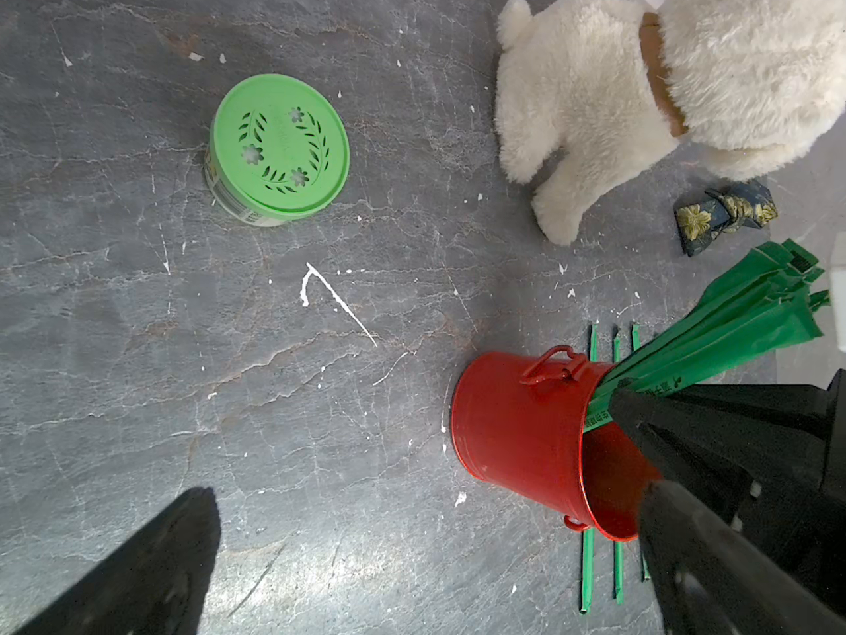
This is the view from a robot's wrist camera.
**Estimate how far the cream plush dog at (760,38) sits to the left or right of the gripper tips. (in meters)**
right by 0.190

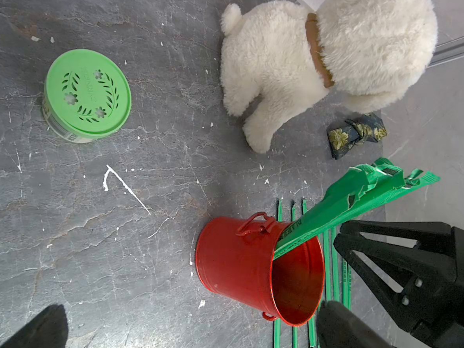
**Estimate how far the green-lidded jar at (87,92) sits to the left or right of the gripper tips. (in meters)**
left by 0.085

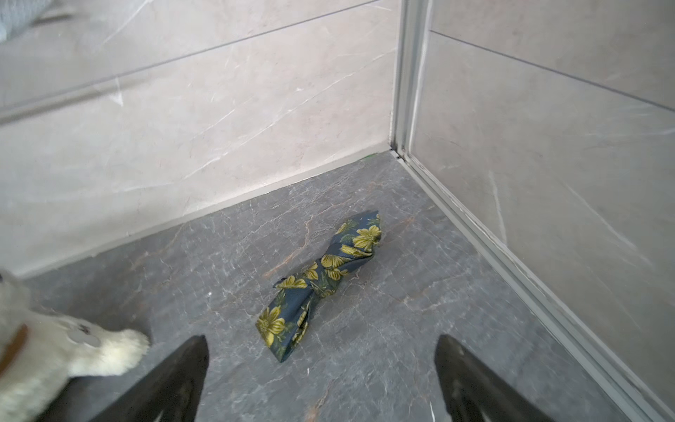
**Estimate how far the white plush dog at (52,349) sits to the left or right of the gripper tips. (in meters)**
left by 0.267

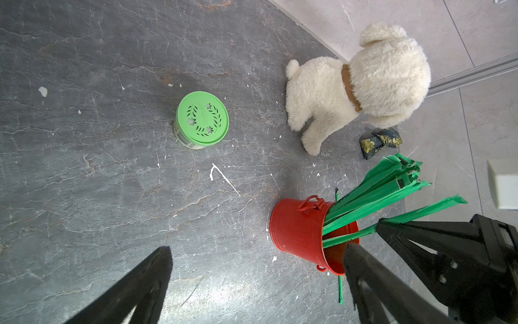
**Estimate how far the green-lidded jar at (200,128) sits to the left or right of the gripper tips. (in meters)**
left by 0.074

